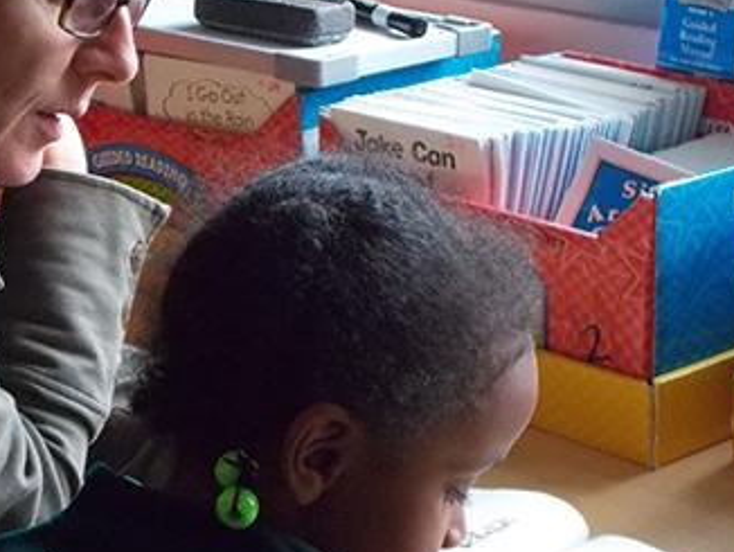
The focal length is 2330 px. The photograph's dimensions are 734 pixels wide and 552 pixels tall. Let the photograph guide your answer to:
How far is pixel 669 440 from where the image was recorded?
1.70 m

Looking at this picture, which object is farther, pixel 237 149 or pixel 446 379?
pixel 237 149

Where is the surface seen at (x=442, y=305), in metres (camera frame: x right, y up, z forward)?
(0.03, -0.01, 1.07)

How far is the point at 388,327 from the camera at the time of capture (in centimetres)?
105

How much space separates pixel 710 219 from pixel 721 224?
0.05ft

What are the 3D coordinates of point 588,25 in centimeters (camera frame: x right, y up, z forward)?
(20, 23, 211)

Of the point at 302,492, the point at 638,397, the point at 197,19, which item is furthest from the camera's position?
the point at 197,19

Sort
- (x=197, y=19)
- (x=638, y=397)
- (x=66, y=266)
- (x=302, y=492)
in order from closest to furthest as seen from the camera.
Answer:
(x=302, y=492) < (x=66, y=266) < (x=638, y=397) < (x=197, y=19)

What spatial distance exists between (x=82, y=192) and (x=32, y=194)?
30 millimetres

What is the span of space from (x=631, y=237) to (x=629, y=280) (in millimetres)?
31

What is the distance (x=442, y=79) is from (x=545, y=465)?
0.43 meters

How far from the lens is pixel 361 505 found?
1070mm

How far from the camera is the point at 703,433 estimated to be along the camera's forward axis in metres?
1.73

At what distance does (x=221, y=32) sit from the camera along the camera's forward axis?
2015 mm

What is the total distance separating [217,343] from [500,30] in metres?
1.18

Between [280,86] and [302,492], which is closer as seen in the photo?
[302,492]

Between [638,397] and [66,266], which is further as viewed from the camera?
[638,397]

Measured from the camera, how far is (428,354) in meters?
1.06

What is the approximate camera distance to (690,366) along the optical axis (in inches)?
68.0

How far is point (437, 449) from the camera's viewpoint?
1076 mm

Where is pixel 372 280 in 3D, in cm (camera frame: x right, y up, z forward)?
(0, 0, 106)

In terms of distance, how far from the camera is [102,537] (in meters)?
1.05

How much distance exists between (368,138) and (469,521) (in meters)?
0.40
